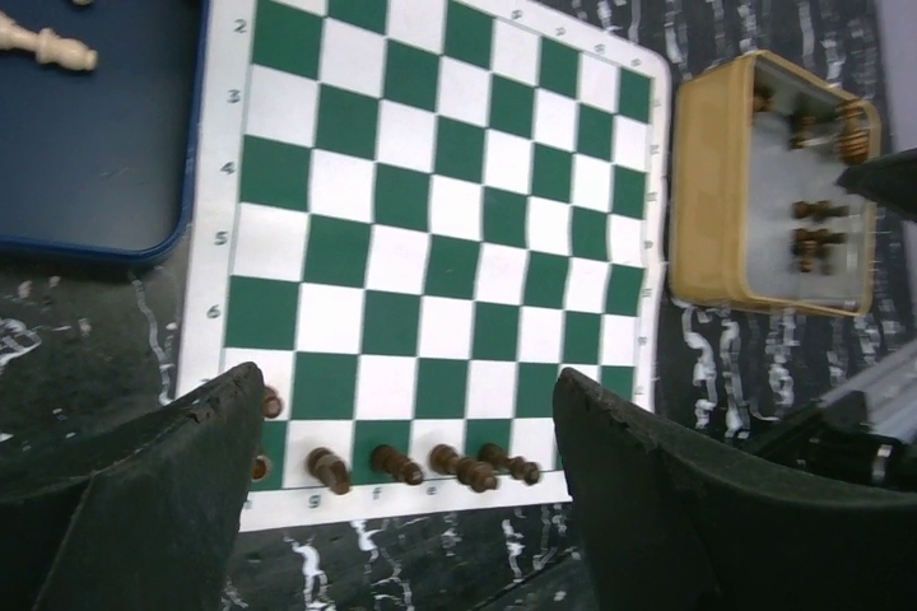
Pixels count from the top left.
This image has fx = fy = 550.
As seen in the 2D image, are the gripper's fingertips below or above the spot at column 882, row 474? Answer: Above
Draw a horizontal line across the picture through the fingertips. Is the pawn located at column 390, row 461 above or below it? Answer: Below
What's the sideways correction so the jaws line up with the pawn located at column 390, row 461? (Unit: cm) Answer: Left: 1.1 centimetres
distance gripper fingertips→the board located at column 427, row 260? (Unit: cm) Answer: ~18.6 centimetres
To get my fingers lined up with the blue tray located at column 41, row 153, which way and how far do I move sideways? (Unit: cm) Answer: Left: 16.3 centimetres
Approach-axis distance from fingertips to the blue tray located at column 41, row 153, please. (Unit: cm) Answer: ~12.5 centimetres
